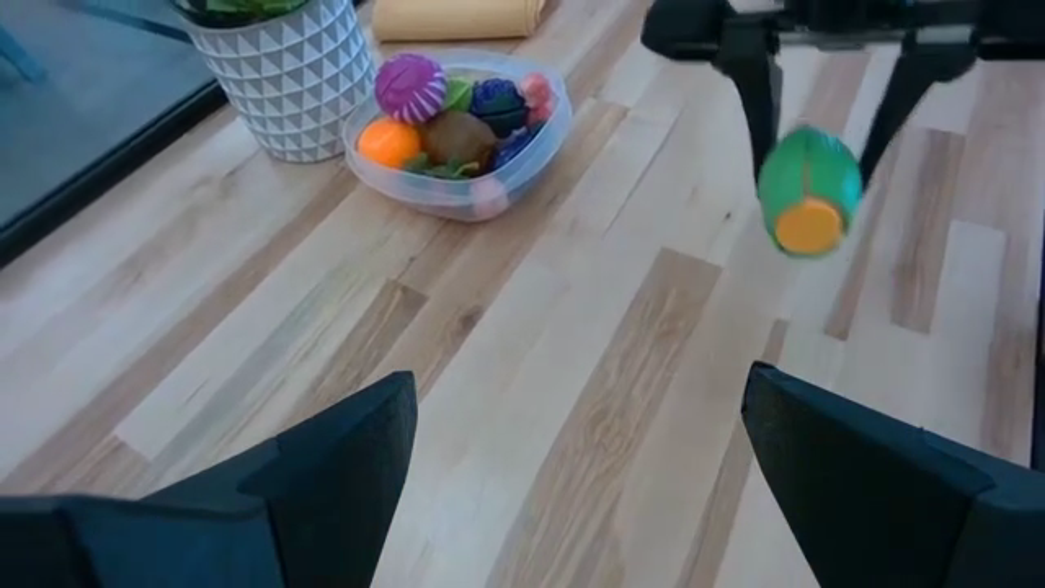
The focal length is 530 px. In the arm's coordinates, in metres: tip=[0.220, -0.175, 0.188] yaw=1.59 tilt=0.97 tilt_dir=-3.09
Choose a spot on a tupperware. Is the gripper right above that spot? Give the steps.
Tupperware: pixel (469, 201)
Going straight down, the gripper lands at: (569, 562)
Offset right in the picture ≈ -0.061 m
Offset up in the picture ≈ 0.237 m
Picture right, in the arm's axes = (cos(yaw), sin(yaw)) = (cos(1.59), sin(1.59)) = (-0.019, 1.000)
Picture up, in the arm's axes = (-sin(yaw), cos(yaw)) = (-1.000, -0.019)
Move = offset right · picture right + offset up · picture up = -0.061 · (-0.019, 1.000) + 0.237 · (-1.000, -0.019) = (-0.236, -0.066) m
Target = tip + move = (0.220, -0.175) + (-0.236, -0.066) = (-0.016, -0.241) m
Length of the move = √((-0.236)² + (-0.066)²) = 0.245 m
Lined up (within 0.02 m)? 0.245 ≥ 0.02, so no
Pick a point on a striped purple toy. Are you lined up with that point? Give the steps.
Striped purple toy: pixel (412, 75)
Going straight down, the gripper lands at: (569, 562)
Offset right in the picture ≈ -0.104 m
Offset up in the picture ≈ 0.324 m
Picture right, in the arm's axes = (cos(yaw), sin(yaw)) = (cos(1.59), sin(1.59)) = (-0.019, 1.000)
Picture up, in the arm's axes = (-sin(yaw), cos(yaw)) = (-1.000, -0.019)
Move = offset right · picture right + offset up · picture up = -0.104 · (-0.019, 1.000) + 0.324 · (-1.000, -0.019) = (-0.322, -0.110) m
Target = tip + move = (0.220, -0.175) + (-0.322, -0.110) = (-0.102, -0.285) m
Length of the move = √((-0.322)² + (-0.110)²) = 0.340 m
Lined up (within 0.02 m)? 0.340 ≥ 0.02, so no
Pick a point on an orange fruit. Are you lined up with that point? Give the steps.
Orange fruit: pixel (389, 139)
Going straight down, the gripper lands at: (569, 562)
Offset right in the picture ≈ -0.127 m
Offset up in the picture ≈ 0.297 m
Picture right, in the arm's axes = (cos(yaw), sin(yaw)) = (cos(1.59), sin(1.59)) = (-0.019, 1.000)
Picture up, in the arm's axes = (-sin(yaw), cos(yaw)) = (-1.000, -0.019)
Move = offset right · picture right + offset up · picture up = -0.127 · (-0.019, 1.000) + 0.297 · (-1.000, -0.019) = (-0.295, -0.133) m
Target = tip + move = (0.220, -0.175) + (-0.295, -0.133) = (-0.075, -0.308) m
Length of the move = √((-0.295)² + (-0.133)²) = 0.324 m
Lined up (within 0.02 m)? 0.324 ≥ 0.02, so no
